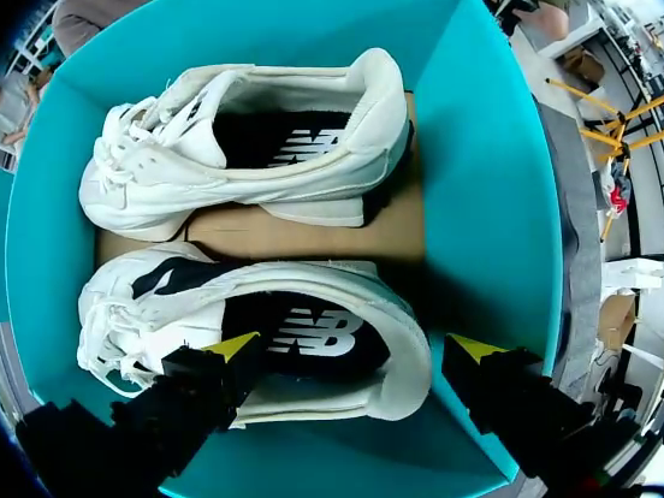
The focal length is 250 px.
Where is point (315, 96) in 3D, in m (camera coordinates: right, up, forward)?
(-0.012, 0.097, 0.141)

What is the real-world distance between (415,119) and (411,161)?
4.5 cm

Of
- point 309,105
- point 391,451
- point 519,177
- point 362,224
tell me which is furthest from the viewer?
point 362,224

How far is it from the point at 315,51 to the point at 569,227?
0.335 meters

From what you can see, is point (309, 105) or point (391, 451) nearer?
point (391, 451)

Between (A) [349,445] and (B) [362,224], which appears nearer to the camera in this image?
(A) [349,445]

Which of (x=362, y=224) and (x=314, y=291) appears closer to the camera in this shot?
(x=314, y=291)

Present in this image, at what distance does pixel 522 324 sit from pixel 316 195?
124 mm

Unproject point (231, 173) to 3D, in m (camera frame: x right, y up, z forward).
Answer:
(-0.046, 0.034, 0.106)

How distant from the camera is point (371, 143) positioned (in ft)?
0.332

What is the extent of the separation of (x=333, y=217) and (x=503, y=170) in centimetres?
11.9

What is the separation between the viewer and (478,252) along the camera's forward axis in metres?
0.123

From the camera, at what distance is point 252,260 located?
0.198 metres

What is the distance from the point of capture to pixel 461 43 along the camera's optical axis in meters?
0.106

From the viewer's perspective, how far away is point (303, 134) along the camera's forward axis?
0.161 m

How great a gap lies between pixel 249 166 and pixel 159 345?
0.127 meters

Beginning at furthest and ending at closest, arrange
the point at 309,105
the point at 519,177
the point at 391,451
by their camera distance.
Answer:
the point at 309,105
the point at 391,451
the point at 519,177

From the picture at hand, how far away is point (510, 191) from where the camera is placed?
93mm

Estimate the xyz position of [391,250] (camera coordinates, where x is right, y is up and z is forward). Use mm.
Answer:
(48, -2, 201)

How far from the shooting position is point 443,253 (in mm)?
170

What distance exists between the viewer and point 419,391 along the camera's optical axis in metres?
0.084

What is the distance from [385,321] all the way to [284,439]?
0.114 m

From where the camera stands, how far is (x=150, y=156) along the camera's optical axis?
8.8 centimetres
